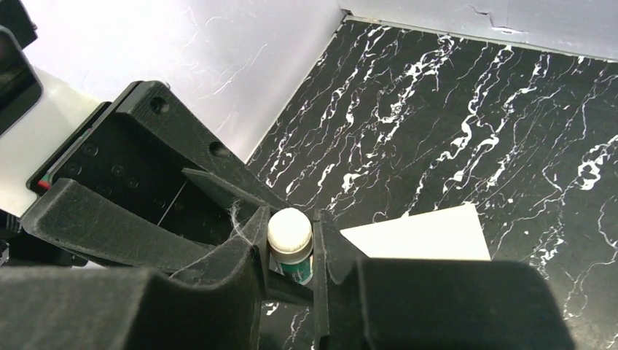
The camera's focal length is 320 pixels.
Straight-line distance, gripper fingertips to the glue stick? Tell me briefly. Close to 33 millimetres.
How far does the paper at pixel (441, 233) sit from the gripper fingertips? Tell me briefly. 397 millimetres from the fingertips.
